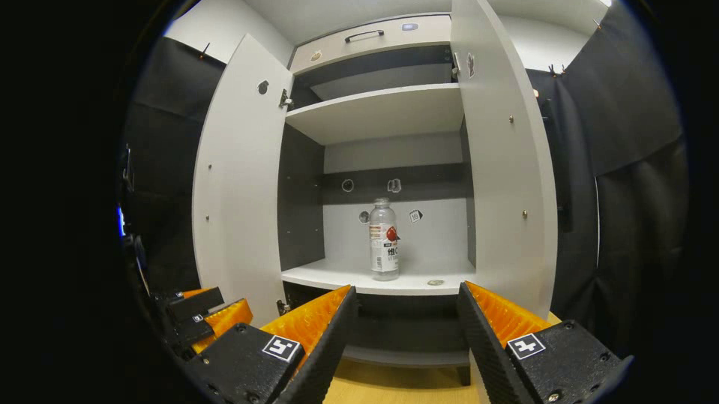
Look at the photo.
Next: depth of the spot at pixel <344, 234> minus depth of the spot at pixel <372, 291>. Answer in metres. Leave out the unit.
0.367
Judging from the image, how far is the spot at pixel <340, 212> from the spot at pixel <344, 234>? Answer in metres. Leave out the unit.
0.091
Tell me if the spot at pixel <226, 279> is farther away than the spot at pixel <340, 212>.
No
Checking: how far is the spot at pixel <387, 187> from my camera right now? Answer in metres. Leave out the unit.
0.747
Can you see whether the spot at pixel <369, 49> or the spot at pixel <223, 219> is farther from the camera?
spot at pixel <369, 49>
